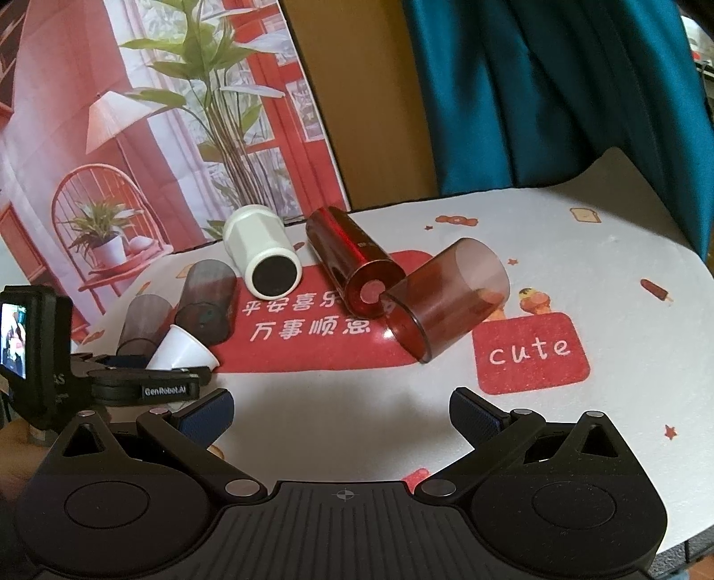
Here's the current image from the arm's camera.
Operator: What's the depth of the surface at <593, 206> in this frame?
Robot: 362mm
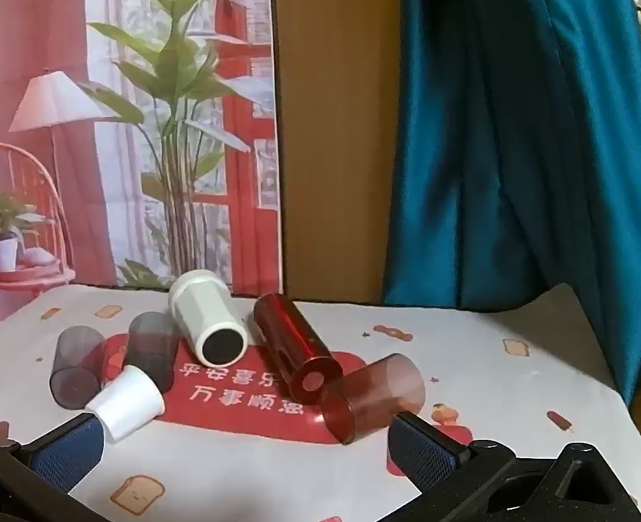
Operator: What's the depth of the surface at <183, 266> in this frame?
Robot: 958mm
